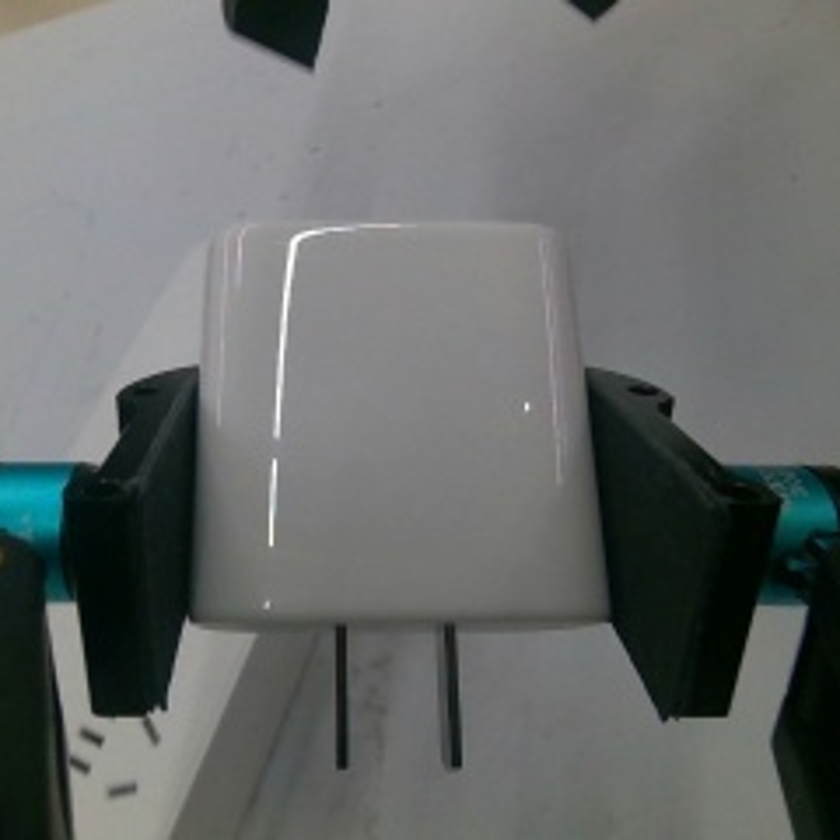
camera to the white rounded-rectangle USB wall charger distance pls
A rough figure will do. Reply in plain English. The picture puts the white rounded-rectangle USB wall charger at a depth of 9cm.
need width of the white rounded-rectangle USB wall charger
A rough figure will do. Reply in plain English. The width of the white rounded-rectangle USB wall charger is 5cm.
